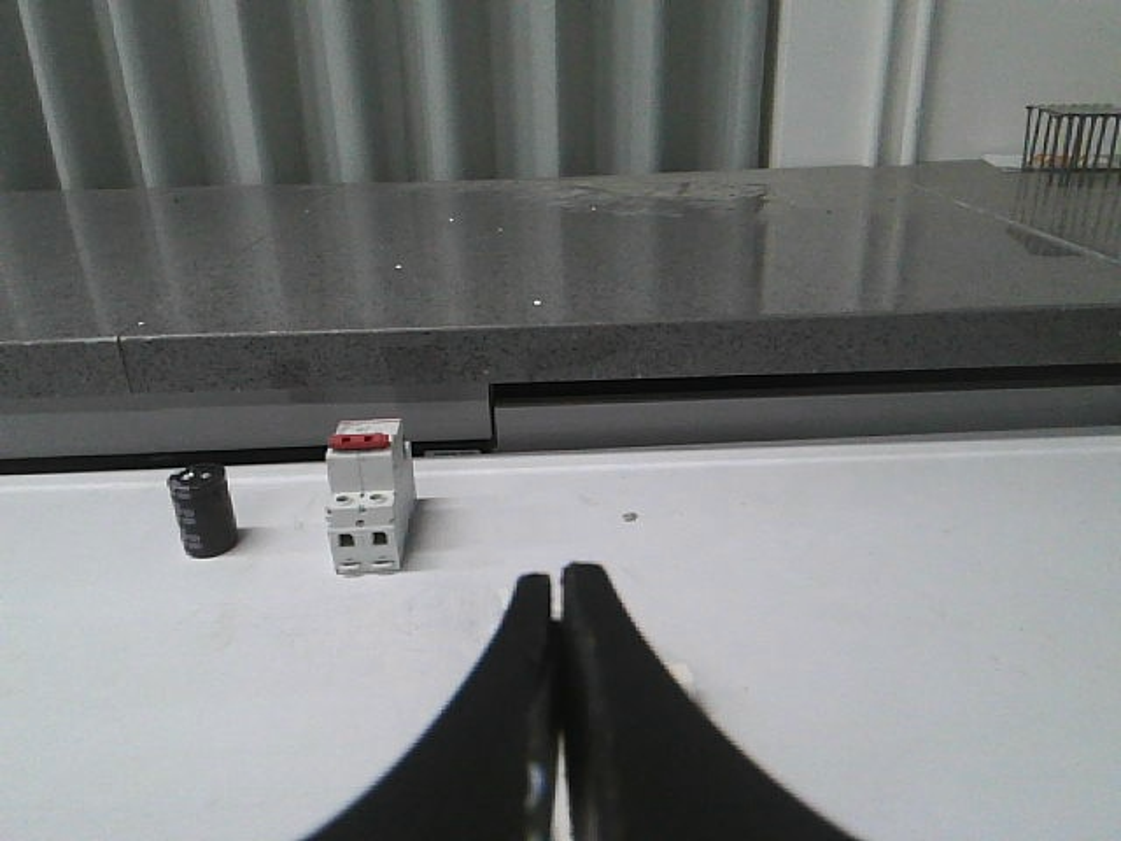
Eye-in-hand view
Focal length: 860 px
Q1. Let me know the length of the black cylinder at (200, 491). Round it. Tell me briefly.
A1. I'd guess 2 in.

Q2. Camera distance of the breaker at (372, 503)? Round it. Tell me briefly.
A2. It's about 18 in away.

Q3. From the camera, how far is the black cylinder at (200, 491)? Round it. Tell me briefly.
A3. The black cylinder at (200, 491) sits about 18 in away.

